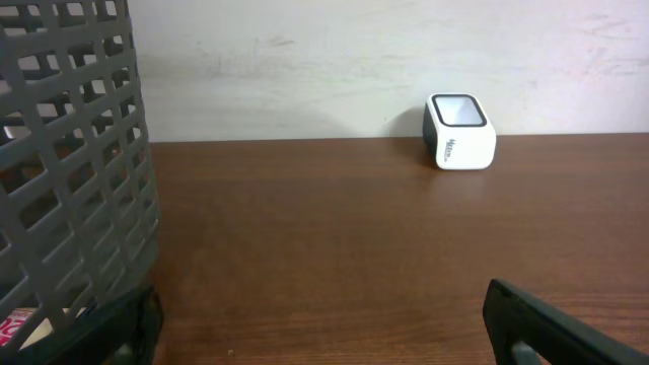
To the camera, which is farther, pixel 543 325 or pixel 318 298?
pixel 318 298

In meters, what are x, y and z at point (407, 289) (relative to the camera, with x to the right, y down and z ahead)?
(0.077, 0.101, 0.312)

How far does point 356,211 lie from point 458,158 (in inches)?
7.74

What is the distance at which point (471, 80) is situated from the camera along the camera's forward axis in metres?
0.58

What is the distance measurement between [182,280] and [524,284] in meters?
0.34

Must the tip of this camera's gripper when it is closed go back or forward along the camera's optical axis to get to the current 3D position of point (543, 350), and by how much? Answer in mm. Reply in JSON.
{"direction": "back", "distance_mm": 24}

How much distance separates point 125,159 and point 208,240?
0.486 ft

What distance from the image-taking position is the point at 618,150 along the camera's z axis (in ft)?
1.90

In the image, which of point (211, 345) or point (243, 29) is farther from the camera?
point (243, 29)

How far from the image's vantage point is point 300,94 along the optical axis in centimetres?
58.6

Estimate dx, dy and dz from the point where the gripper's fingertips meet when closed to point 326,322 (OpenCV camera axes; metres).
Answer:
(0.001, 0.086, 0.186)

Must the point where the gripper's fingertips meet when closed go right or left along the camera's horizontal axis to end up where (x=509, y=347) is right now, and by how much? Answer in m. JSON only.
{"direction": "right", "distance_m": 0.048}

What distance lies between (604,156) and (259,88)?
1.997 feet

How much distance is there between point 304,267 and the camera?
337 mm

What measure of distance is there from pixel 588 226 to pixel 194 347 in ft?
1.47

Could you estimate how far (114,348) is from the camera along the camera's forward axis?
7.5 centimetres

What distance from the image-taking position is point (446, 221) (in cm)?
40.4

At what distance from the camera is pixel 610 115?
631mm

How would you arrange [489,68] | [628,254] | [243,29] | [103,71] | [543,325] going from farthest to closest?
[489,68], [243,29], [628,254], [103,71], [543,325]

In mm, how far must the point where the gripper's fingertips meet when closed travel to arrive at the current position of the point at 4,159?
166

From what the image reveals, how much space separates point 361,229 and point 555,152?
1.368ft

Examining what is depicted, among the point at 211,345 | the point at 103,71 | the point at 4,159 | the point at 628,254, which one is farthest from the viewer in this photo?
the point at 628,254

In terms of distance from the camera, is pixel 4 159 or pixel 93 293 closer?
pixel 4 159

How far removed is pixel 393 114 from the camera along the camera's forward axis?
61.0cm

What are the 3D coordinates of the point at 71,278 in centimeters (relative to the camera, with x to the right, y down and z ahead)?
(-15.7, 5.9, 20.1)

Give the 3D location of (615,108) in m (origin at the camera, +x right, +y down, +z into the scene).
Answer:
(0.554, -0.143, 0.624)

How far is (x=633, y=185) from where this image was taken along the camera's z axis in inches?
18.76
